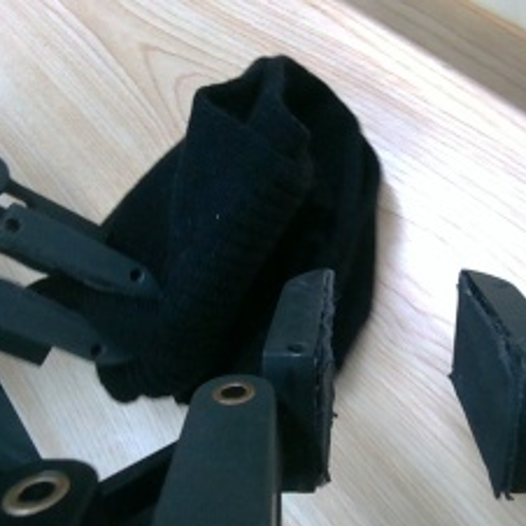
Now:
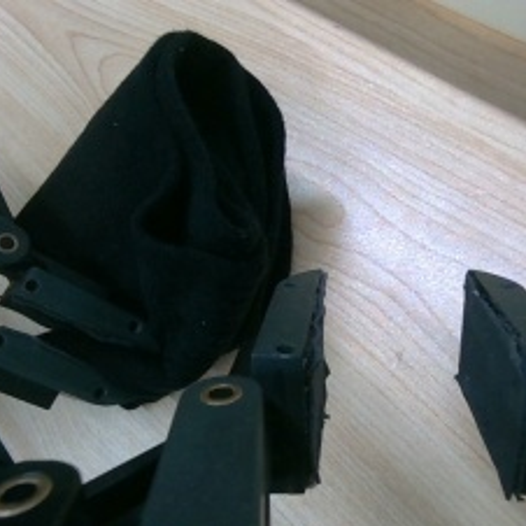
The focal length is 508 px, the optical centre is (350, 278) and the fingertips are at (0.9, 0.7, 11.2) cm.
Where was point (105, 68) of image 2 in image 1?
[182, 88]
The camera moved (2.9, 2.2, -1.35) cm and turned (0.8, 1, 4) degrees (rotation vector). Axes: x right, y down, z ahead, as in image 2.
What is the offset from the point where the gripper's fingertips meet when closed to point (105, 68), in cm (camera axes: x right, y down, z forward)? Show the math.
Same point in image 1: (182, 88)
Lens distortion: small
Corrected for the turn = (182, 88) rotated by (-0.8, -1, -4) degrees = (160, 107)
Disparity in x = 160 − 105 = 55 px
Pixels from centre = 160 − 350 = -190 px
Depth = (focal length × move right − pixels from centre × move ahead) ÷ disparity = (508 × 2.9 − (-190) × (-1.35)) ÷ 55 = (1473.2 − 256.5) ÷ 55 = 1216.7 ÷ 55 = 22.1 cm
Right of the camera = (x − centre x) × depth ÷ focal length = (105 − 350) × 22.1 ÷ 508 = -10.7 cm
Down from the camera = (y − centre y) × depth ÷ focal length = (68 − 278) × 22.1 ÷ 508 = -9.1 cm
Offset = (right, down, depth) − fingertips = (-10.7, -9.1, 22.1) − (0.9, 0.7, 11.2) = (-11.6, -9.8, 10.9) cm
Between the fingers? no
